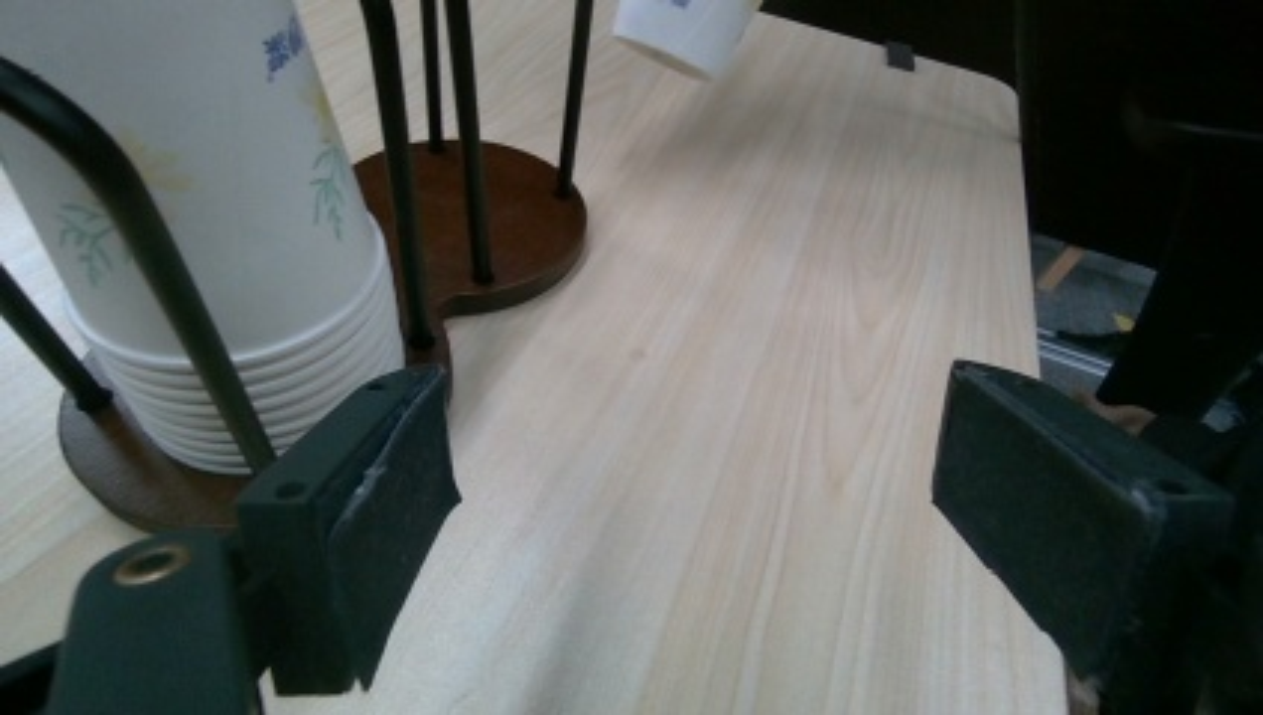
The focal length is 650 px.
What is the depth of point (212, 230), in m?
0.125
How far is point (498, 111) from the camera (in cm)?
34.7
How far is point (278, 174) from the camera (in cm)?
12.9
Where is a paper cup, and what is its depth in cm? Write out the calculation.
Pixel: (677, 34)
Edges: (621, 40), (740, 40)
Apparent size = 740 - 621 = 119 px
Actual size ≈ 5.2 cm
Depth = focal length · actual size / apparent size = 650 · 5.2 / 119 = 28.4 cm
